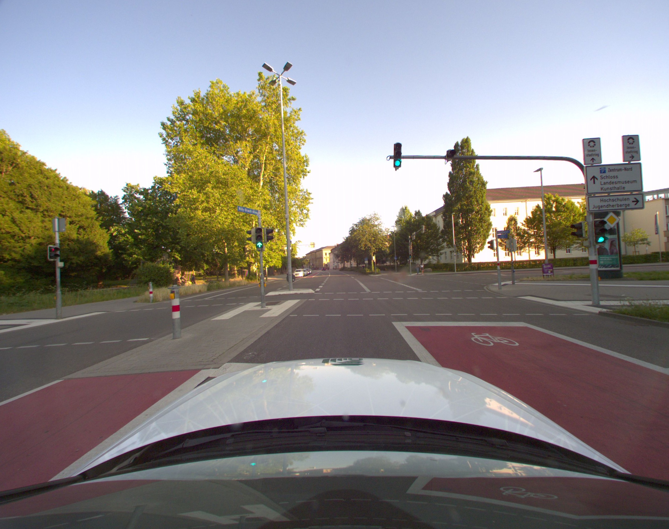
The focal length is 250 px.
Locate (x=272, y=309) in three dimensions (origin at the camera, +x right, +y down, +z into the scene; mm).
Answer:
(-2510, 1723, 9389)

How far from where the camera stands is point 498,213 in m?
51.3

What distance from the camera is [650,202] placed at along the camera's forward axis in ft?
153

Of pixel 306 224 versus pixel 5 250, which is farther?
pixel 306 224

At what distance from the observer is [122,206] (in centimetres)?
4684

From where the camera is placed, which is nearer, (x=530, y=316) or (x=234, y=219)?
(x=530, y=316)

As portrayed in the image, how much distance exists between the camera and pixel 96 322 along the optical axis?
9558mm

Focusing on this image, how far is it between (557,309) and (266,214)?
27606mm

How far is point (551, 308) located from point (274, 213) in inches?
1347

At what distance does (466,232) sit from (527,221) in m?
13.1

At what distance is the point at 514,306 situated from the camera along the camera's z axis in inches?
363

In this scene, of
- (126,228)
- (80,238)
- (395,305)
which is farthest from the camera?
(126,228)

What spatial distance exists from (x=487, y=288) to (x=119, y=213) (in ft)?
194

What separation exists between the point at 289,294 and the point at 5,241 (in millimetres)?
29384

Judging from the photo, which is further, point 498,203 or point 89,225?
point 498,203

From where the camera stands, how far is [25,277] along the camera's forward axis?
2450 cm

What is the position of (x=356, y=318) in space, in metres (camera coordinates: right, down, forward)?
(0.51, 1.64, 7.55)

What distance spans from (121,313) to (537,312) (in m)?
16.9

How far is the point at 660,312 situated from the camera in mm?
6576

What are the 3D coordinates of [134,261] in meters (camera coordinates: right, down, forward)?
(-33.32, -0.21, 40.73)

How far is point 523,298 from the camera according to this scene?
1116cm

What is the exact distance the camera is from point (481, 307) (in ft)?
30.0

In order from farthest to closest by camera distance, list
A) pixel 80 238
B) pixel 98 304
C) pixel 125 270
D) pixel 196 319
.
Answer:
1. pixel 125 270
2. pixel 80 238
3. pixel 98 304
4. pixel 196 319
